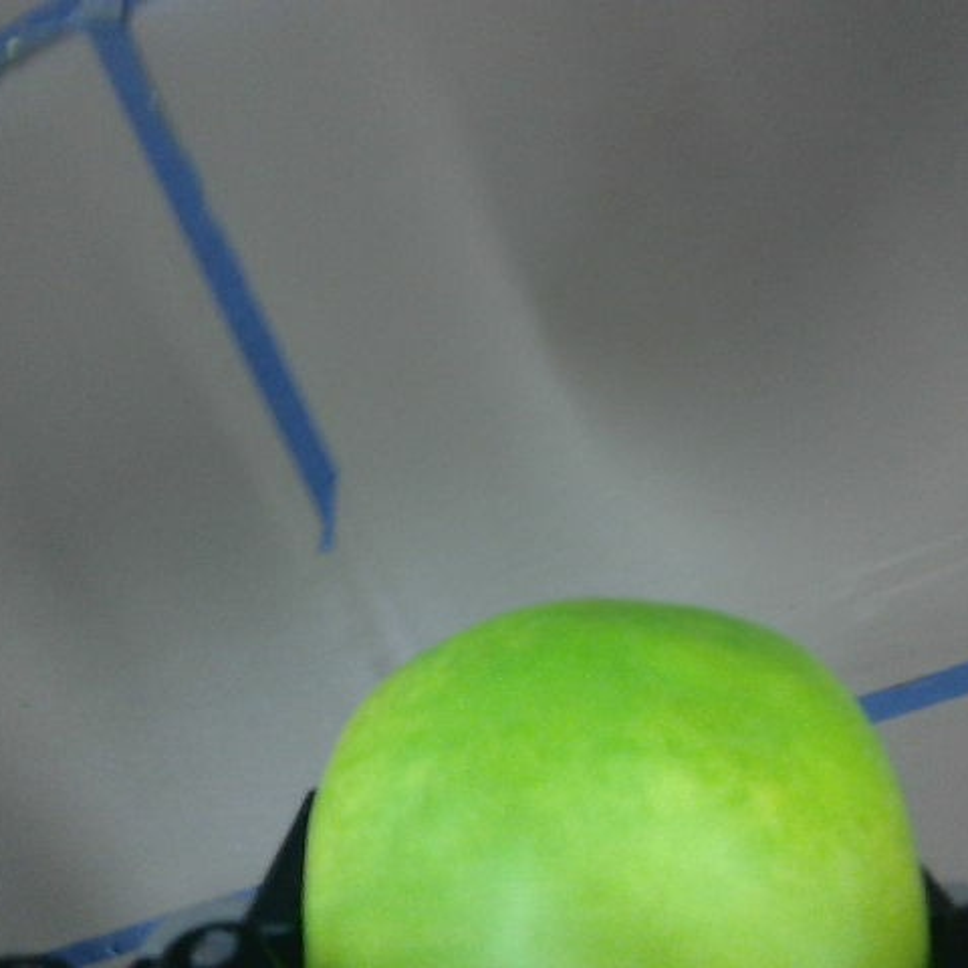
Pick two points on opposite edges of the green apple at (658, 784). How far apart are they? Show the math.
Actual size ≈ 7.5 cm
Edge pixels: (321, 784), (896, 784)
Apparent size = 896 − 321 = 575 px
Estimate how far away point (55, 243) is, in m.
0.23
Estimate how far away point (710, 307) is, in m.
0.22
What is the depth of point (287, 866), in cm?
12.1
